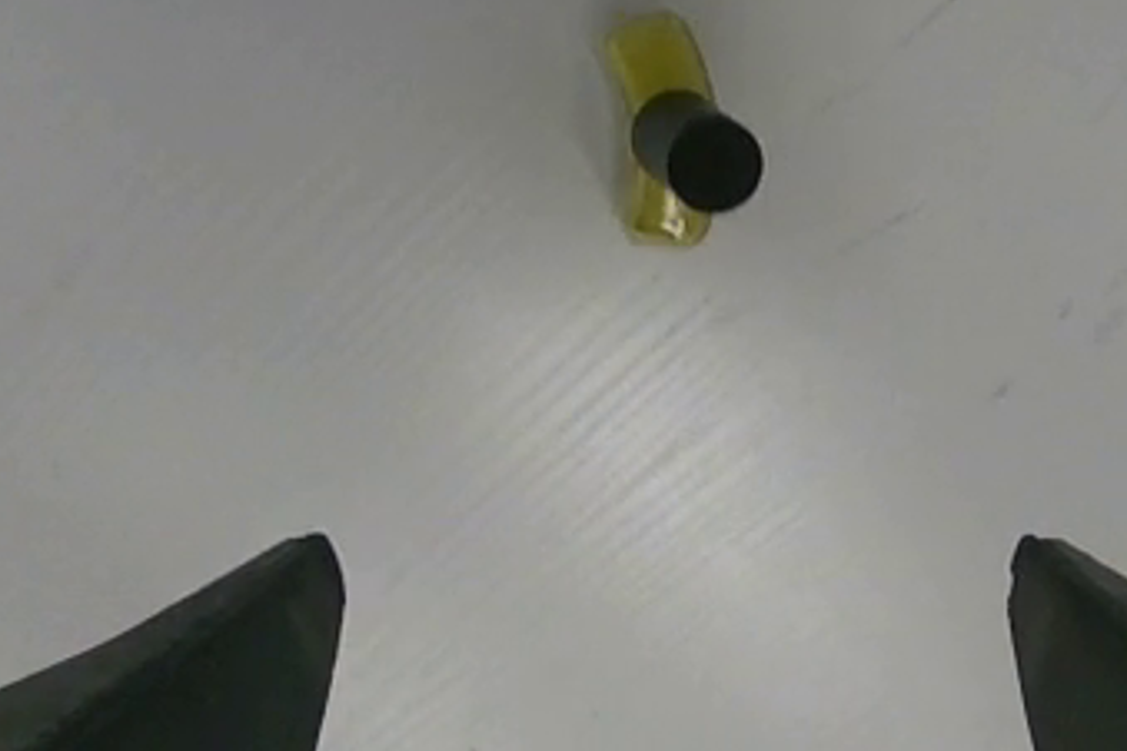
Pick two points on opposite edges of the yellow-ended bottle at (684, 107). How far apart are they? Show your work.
Physical size: about 3.9 cm
Edges: (675, 19), (698, 240)
Apparent size = sqrt((698 - 675)^2 + (240 - 19)^2) = 222 px
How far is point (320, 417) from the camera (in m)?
0.256
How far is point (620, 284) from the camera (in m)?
0.256
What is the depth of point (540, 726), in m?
0.286
